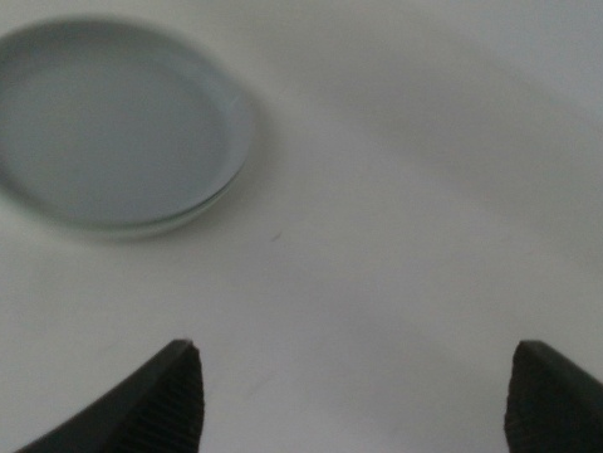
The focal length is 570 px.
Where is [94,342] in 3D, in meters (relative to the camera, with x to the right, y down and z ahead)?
(-0.114, 0.064, 0.318)

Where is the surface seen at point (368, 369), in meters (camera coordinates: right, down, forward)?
(0.041, 0.087, 0.345)

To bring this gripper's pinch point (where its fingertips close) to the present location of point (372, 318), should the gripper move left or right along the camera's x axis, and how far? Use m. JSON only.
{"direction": "right", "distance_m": 0.035}

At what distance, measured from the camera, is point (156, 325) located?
13.05 inches

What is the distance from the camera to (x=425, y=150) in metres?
0.48

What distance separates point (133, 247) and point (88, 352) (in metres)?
0.07

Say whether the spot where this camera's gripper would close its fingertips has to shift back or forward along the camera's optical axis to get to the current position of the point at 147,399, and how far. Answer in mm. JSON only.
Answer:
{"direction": "back", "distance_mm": 28}

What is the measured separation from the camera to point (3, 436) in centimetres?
28.1

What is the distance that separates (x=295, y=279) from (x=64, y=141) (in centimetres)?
18.2

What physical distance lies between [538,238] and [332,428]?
24.0cm

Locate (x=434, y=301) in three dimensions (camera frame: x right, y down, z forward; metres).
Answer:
(0.091, 0.051, 0.386)

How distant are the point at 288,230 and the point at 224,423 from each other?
138mm

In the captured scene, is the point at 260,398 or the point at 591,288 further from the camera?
the point at 591,288

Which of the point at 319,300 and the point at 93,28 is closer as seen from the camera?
the point at 319,300

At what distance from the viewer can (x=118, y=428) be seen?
0.267 ft

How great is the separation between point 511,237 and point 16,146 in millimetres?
362

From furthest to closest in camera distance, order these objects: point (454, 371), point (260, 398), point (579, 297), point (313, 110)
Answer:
point (313, 110), point (579, 297), point (454, 371), point (260, 398)

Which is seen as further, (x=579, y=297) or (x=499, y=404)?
(x=579, y=297)

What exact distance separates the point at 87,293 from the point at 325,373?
0.15m

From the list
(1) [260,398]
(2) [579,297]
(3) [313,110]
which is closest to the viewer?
(1) [260,398]

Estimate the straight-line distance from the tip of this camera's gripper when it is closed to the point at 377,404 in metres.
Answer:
0.23

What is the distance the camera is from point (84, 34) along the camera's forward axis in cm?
44.0

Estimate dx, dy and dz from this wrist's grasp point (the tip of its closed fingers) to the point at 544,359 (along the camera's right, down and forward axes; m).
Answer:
(0.033, -0.009, -0.016)

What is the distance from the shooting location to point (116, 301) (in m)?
0.34

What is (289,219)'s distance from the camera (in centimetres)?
40.0

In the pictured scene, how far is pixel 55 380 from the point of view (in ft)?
0.99

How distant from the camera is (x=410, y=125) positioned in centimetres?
50.0
